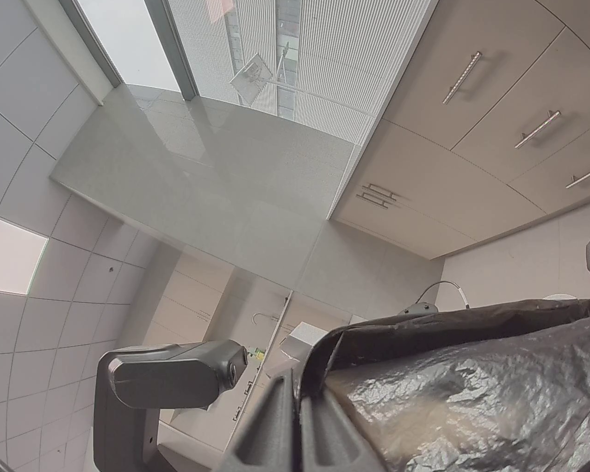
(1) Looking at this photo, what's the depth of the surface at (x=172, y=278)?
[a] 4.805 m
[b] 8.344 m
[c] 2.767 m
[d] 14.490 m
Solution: [c]
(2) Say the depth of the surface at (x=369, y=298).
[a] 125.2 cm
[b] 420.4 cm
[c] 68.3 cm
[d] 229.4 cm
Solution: [a]
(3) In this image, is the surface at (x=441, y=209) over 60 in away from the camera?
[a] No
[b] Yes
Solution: [a]
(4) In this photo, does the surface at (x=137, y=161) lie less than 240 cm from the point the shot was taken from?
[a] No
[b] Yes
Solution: [b]
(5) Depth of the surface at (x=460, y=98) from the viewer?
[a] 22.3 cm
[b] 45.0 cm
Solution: [b]
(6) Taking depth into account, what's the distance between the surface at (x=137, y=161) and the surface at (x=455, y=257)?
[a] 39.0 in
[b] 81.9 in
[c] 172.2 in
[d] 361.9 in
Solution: [b]
